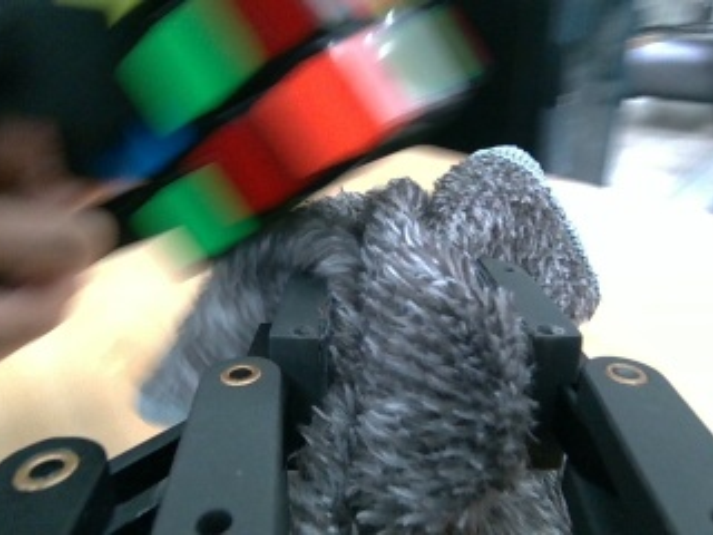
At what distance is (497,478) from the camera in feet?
0.24

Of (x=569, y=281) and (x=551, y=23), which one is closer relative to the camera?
(x=569, y=281)

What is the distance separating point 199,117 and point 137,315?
325 mm

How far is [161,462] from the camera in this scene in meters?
0.07

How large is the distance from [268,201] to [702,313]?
1.118 feet

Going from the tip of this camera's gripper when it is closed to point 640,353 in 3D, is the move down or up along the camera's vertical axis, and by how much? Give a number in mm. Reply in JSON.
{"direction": "down", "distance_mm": 43}

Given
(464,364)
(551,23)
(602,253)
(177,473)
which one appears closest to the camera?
(177,473)

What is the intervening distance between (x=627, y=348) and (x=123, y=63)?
1.003 feet

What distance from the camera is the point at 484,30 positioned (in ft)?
4.37

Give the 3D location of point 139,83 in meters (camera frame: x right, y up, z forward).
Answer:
(-0.036, 0.031, 0.080)

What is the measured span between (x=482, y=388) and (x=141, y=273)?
0.41m

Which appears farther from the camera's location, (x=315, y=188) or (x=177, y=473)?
(x=315, y=188)

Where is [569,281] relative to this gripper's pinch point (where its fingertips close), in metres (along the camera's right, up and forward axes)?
(0.045, 0.005, 0.014)

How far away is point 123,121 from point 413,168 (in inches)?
21.70

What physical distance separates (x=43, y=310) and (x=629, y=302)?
342 mm

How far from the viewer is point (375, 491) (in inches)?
2.87

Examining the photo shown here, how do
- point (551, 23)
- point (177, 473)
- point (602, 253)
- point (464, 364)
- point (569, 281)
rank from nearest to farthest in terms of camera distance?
point (177, 473)
point (464, 364)
point (569, 281)
point (602, 253)
point (551, 23)

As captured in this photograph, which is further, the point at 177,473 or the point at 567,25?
the point at 567,25

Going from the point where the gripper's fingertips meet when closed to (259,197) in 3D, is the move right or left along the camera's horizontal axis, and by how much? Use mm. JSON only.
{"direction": "left", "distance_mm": 27}

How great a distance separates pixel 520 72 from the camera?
1.35 metres

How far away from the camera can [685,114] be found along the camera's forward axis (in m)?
3.07

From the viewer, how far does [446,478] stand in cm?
7.2

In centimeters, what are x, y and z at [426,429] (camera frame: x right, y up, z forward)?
(1.1, -2.5, 7.3)

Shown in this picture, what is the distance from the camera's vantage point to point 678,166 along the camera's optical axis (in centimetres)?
229.5

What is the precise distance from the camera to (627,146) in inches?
101.97

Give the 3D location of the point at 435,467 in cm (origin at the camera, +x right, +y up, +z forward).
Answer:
(1.2, -3.0, 7.2)

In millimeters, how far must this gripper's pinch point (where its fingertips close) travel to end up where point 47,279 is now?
127
